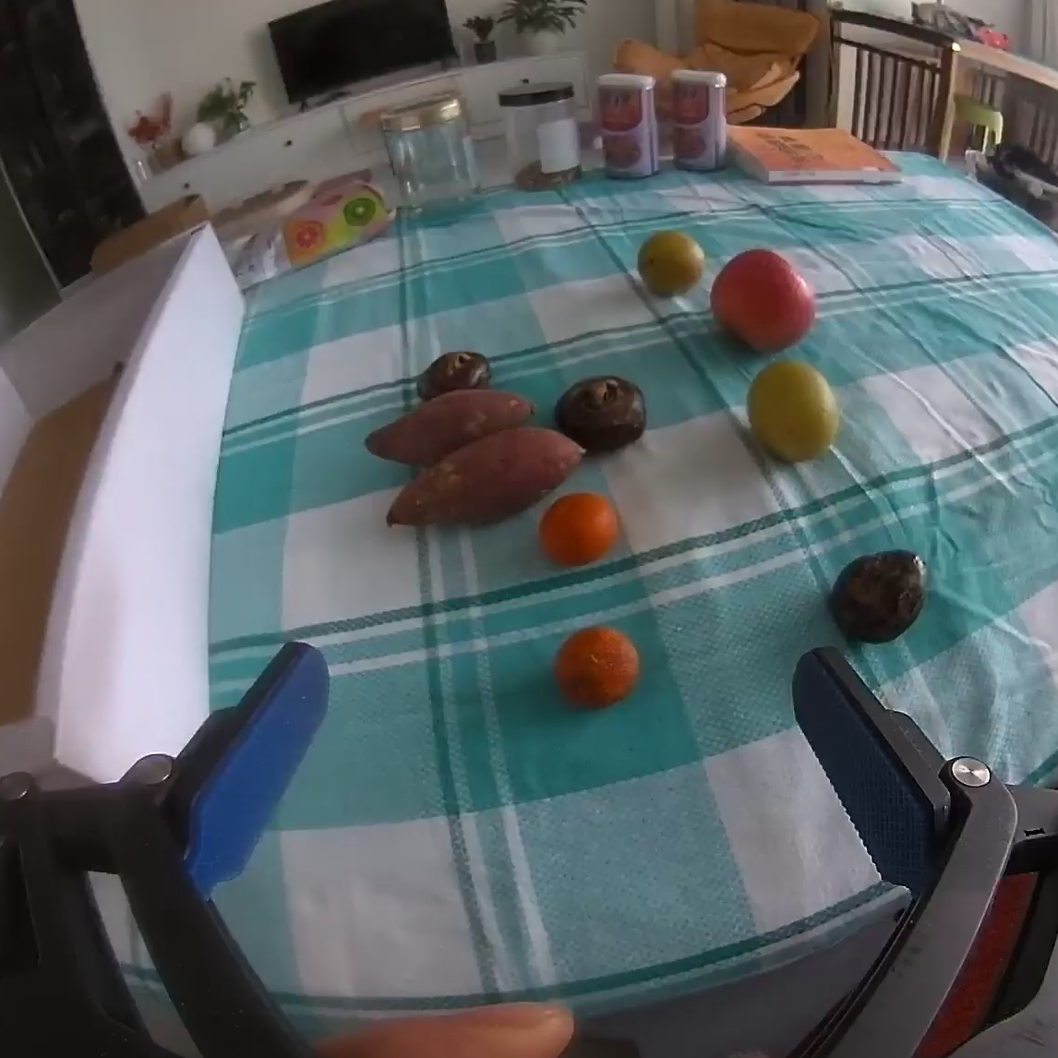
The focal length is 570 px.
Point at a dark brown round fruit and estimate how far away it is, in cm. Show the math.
Pixel: (602, 411)
Endpoints: (555, 419), (645, 410)
Span in the image = √((645 - 555)² + (419 - 410)²) = 90 px
Physical span ≈ 4.8 cm
Depth = focal length × physical span / span in the image = 570 × 4.8 / 90 = 30.4 cm
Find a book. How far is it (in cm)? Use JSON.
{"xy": [776, 156], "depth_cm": 54.8}
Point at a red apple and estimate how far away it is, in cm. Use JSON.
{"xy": [761, 298], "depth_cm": 31.2}
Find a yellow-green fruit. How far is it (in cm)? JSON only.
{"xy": [792, 402], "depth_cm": 26.3}
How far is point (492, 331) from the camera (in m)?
0.39
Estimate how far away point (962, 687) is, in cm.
19.2
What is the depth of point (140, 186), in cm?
206.9
